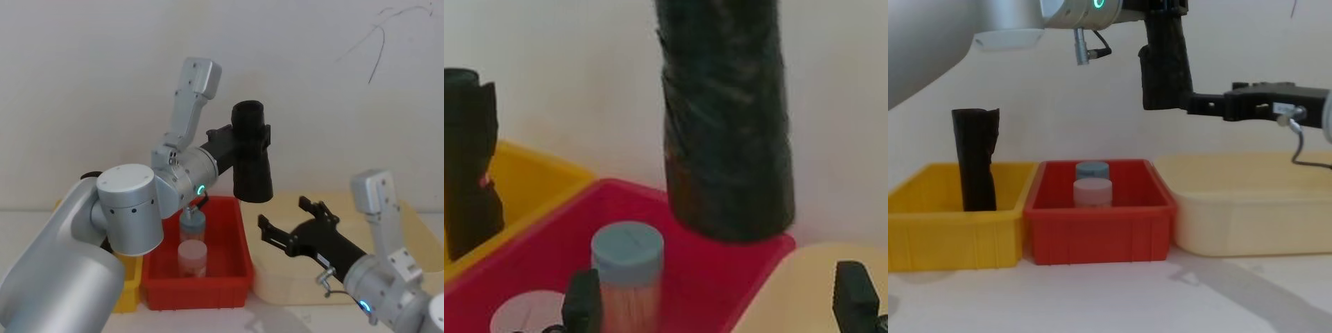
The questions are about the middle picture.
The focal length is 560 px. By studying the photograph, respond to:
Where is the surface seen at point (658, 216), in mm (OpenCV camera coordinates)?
(-6, 42, 479)

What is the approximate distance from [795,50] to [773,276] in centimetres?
18.6

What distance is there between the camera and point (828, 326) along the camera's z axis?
0.410 m

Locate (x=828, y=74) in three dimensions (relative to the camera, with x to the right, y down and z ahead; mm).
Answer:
(131, -74, 445)

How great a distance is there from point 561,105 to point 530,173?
76mm

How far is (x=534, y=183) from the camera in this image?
0.554 meters

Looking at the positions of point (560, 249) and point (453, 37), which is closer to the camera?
point (560, 249)

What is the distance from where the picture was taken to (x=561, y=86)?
56.1cm

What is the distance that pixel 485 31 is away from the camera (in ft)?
1.904

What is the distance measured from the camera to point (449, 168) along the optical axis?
43.2 centimetres

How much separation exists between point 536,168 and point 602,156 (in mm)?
66

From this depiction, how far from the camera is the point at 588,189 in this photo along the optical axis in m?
0.491

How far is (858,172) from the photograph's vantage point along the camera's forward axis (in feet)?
1.522

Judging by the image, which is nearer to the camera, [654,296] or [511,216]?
[654,296]

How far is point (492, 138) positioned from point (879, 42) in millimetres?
303

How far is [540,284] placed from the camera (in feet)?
1.474

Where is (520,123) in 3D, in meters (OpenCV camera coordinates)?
(-0.156, -0.046, 0.610)

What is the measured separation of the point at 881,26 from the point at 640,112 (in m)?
0.225

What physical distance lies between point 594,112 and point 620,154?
0.049 meters

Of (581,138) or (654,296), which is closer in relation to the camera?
(654,296)

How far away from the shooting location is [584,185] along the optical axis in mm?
499
